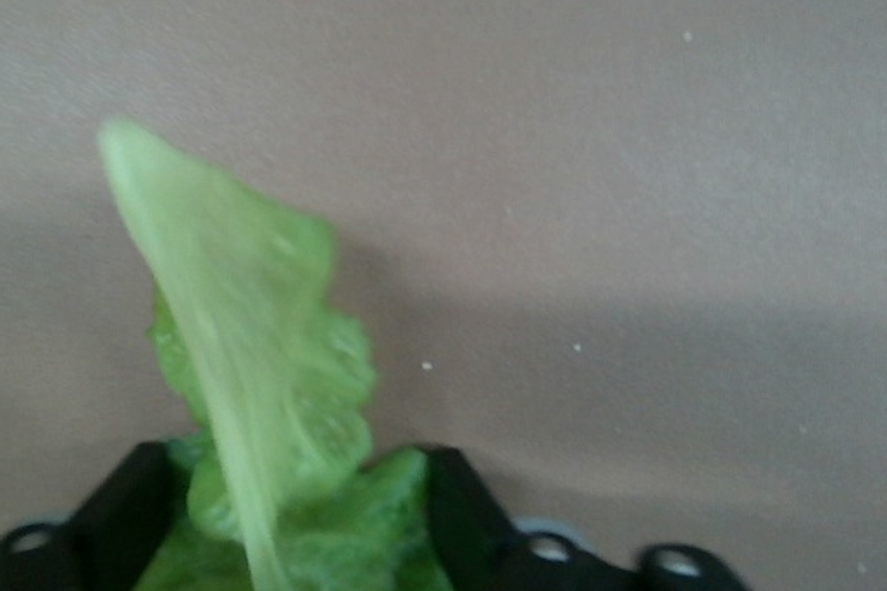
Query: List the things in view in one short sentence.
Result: A green lettuce leaf, black gripper fingers and a plain brownish surface with a few small white specks are in view.
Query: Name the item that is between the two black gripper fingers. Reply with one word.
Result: Lettuce
Query: distance gripper fingertips→the leaf at 259,381 in cm?
Result: 5.7cm in a straight line.
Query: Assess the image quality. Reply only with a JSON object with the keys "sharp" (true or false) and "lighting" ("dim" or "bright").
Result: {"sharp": false, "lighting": "dim"}
